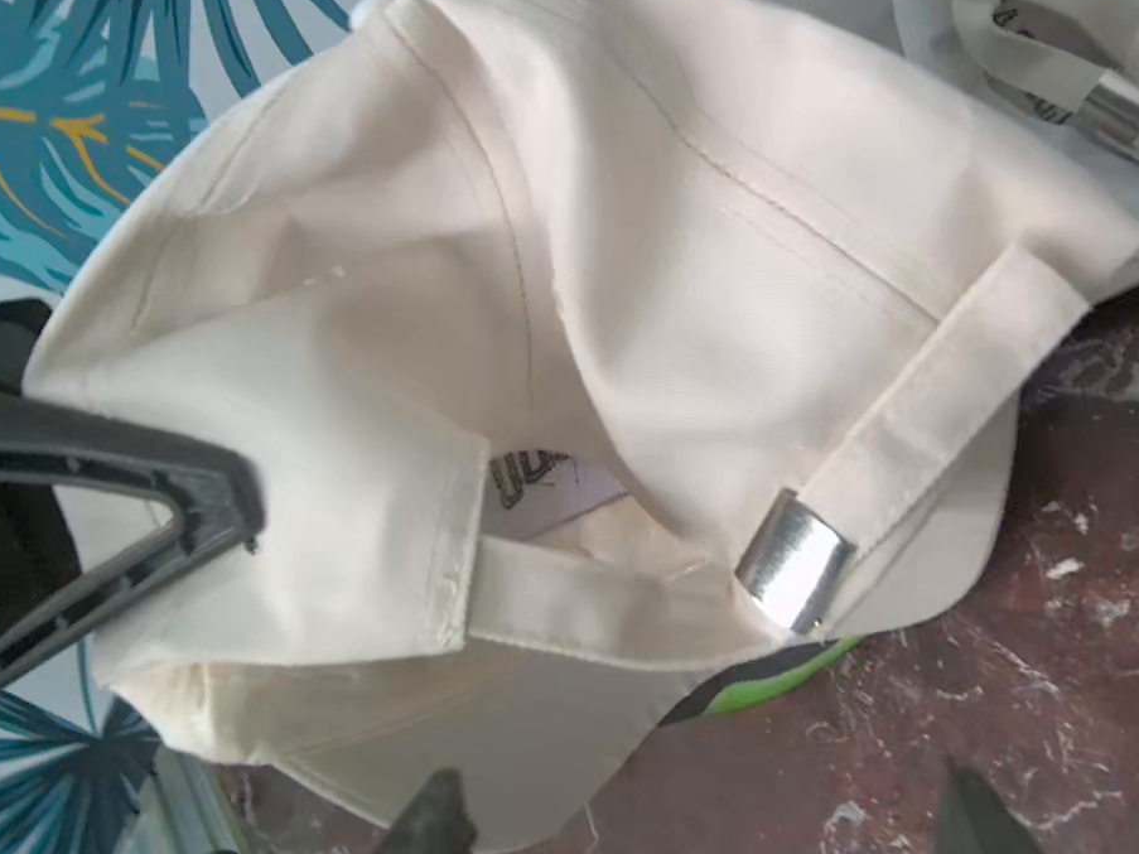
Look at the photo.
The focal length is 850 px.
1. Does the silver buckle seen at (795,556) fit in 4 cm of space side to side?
yes
